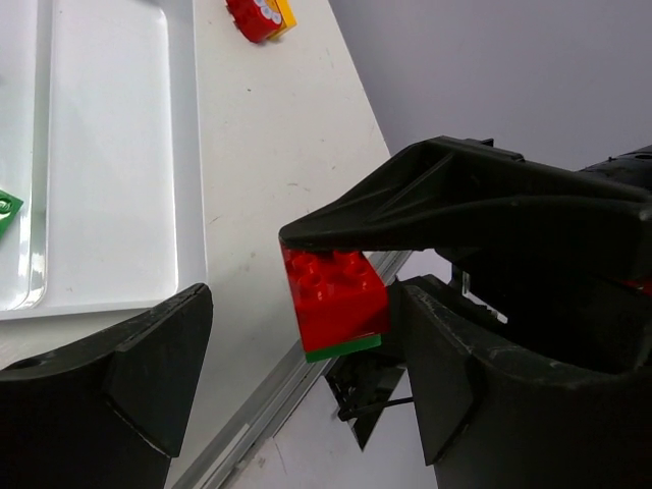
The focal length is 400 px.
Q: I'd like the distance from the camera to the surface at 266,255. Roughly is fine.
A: 411 millimetres
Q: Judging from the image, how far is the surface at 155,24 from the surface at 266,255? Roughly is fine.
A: 231 millimetres
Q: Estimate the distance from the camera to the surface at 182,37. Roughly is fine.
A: 340 millimetres
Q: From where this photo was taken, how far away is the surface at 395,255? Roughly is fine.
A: 605 millimetres
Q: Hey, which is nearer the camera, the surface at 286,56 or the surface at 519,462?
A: the surface at 519,462
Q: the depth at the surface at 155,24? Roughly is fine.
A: 347 millimetres
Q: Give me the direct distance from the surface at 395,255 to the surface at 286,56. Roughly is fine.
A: 313 millimetres
